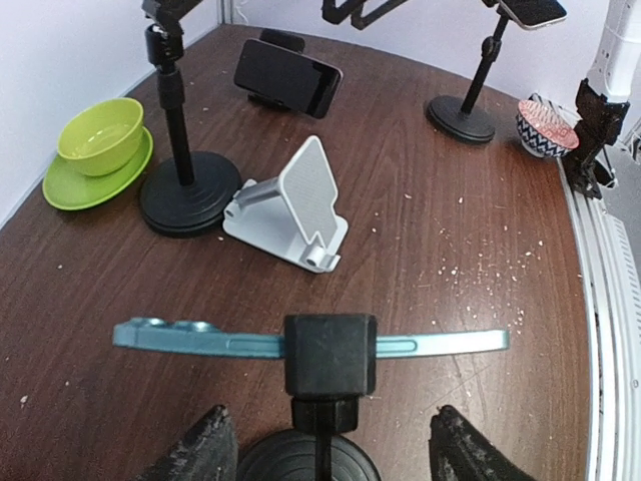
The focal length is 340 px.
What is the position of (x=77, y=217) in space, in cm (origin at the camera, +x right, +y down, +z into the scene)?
(-28.2, -3.6, 30.3)

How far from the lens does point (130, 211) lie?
31.5cm

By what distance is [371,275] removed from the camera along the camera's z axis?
310 mm

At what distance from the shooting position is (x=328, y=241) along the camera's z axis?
11.75 inches

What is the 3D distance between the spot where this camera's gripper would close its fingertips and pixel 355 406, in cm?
1.0

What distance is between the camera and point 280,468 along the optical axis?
0.20 metres

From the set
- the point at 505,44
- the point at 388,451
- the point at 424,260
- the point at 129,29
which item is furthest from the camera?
the point at 505,44

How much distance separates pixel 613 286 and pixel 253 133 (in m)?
0.52

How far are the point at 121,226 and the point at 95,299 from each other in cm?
8.3

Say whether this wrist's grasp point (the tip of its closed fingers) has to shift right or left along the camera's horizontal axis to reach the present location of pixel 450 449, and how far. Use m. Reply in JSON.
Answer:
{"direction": "right", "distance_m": 0.031}

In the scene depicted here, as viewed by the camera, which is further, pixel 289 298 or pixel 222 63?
pixel 222 63

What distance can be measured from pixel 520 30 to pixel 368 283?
2.055 ft

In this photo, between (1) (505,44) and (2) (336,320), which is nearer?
(2) (336,320)

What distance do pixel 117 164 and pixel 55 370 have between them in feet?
0.74

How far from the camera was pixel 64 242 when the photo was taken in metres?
0.28

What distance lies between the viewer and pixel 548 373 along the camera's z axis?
0.890 ft

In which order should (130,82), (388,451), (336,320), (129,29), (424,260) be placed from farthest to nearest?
1. (130,82)
2. (129,29)
3. (424,260)
4. (388,451)
5. (336,320)

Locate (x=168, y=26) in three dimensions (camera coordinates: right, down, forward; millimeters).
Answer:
(-93, -129, 149)

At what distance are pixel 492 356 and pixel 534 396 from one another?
61 mm

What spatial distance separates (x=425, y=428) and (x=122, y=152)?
0.40 metres

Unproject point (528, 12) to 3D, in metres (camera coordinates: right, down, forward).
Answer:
(0.213, -0.255, 0.256)

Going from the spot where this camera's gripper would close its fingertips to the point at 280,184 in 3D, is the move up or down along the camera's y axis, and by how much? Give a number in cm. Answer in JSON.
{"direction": "up", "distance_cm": 9.8}

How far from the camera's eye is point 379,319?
287 mm

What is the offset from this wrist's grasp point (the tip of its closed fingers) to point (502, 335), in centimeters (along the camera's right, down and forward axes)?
(6.0, -2.3, 1.4)

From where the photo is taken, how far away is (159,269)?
0.29 metres

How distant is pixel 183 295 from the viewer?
0.28 meters

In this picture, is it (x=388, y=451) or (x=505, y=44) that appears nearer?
(x=388, y=451)
